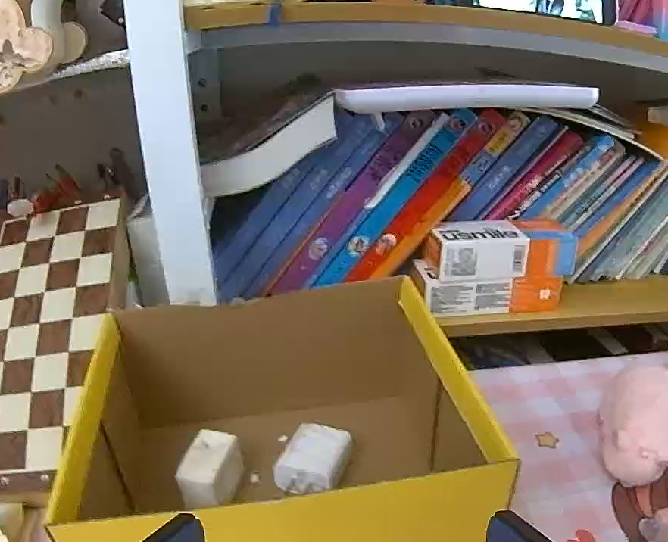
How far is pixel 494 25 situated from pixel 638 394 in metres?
0.313

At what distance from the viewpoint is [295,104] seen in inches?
19.35

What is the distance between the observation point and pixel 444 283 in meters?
0.521

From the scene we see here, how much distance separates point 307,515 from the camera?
24.8 centimetres

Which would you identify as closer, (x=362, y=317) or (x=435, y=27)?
(x=362, y=317)

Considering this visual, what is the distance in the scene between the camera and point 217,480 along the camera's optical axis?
35.9 cm

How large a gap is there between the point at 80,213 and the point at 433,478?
40.3 cm

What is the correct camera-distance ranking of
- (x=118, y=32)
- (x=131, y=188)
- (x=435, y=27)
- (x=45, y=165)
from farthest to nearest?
(x=45, y=165), (x=131, y=188), (x=435, y=27), (x=118, y=32)

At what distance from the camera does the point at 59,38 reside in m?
0.374

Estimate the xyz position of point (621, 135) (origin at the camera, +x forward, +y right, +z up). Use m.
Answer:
(0.531, 0.296, 0.155)

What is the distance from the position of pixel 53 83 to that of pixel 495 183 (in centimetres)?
54.8

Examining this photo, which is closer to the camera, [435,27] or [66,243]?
[66,243]

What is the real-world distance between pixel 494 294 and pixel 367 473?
0.224 meters

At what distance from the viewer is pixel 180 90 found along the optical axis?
391 millimetres

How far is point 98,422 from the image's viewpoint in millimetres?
329

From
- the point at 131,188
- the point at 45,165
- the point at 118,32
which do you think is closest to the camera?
the point at 118,32

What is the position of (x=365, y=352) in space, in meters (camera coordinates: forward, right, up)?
(0.467, 0.026, -0.067)

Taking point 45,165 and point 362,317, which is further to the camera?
point 45,165

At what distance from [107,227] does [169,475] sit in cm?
22.5

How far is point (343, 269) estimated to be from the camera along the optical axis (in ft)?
1.860

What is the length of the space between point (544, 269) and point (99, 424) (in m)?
0.420

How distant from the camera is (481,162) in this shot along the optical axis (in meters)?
0.543

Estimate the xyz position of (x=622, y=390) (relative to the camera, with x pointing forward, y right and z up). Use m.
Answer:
(0.398, 0.228, -0.086)
